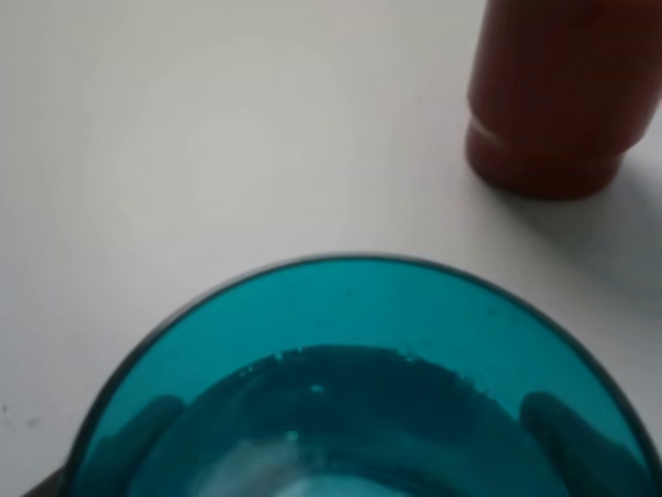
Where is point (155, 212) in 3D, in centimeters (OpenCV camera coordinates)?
(-7.0, -1.5, 25.1)

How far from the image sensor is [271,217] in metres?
0.250

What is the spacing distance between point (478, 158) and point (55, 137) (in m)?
0.185

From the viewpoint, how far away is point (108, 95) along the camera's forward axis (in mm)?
304

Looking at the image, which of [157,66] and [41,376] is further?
[157,66]

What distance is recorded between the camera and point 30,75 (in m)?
0.315

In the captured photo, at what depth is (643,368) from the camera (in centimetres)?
20.7

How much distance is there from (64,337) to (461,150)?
0.581ft

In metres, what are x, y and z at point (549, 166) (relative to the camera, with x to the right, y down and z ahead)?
(0.083, -0.032, 0.244)

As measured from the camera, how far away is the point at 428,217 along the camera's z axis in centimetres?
25.1

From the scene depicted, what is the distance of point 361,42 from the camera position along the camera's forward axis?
1.115 feet

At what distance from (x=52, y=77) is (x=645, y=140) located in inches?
11.16

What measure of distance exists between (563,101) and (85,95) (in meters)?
0.216

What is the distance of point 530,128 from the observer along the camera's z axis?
23.4cm

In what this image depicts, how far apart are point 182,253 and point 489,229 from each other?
4.67 inches

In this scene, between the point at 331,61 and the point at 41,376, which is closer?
the point at 41,376

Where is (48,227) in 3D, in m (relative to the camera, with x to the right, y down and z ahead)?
(-0.110, -0.009, 0.245)

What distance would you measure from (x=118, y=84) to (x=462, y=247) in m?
0.187

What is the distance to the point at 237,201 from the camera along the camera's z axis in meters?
0.256

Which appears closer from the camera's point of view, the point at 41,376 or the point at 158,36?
the point at 41,376

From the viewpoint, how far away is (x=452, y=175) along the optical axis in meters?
0.268
